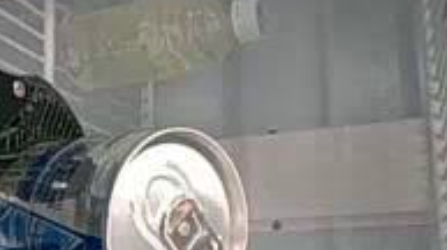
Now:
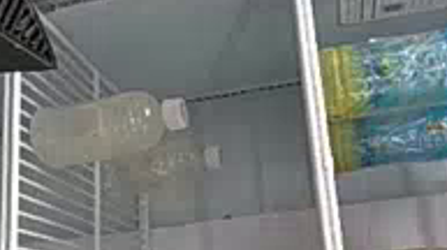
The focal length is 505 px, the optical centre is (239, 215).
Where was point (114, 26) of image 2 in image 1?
out of view
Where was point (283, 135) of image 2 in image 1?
[365, 4]
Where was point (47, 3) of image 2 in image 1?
out of view
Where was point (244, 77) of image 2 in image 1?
out of view
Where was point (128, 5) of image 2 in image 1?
out of view
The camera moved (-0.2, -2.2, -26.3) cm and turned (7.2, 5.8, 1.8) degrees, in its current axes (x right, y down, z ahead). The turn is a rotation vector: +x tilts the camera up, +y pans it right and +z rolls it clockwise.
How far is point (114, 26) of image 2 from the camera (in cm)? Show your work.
Match in image 1: out of view, so can't triangulate
Estimated depth ≈ 58.2 cm
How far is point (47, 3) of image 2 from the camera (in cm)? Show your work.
Match in image 1: out of view, so can't triangulate
Estimated depth ≈ 52.9 cm
